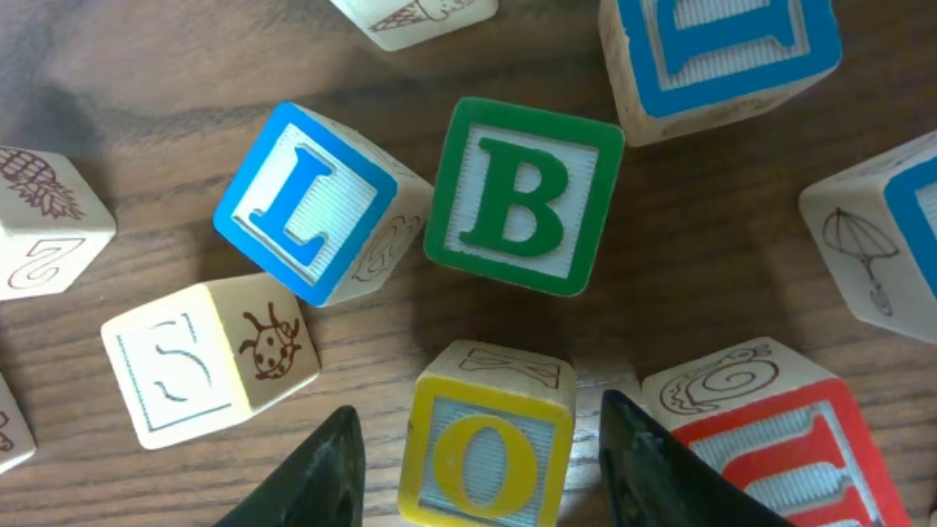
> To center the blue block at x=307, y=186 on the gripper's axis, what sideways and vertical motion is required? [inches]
1.2 in to the left; 1.7 in up
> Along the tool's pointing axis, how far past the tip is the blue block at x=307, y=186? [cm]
about 2.1 cm
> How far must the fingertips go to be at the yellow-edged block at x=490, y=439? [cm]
about 0.6 cm
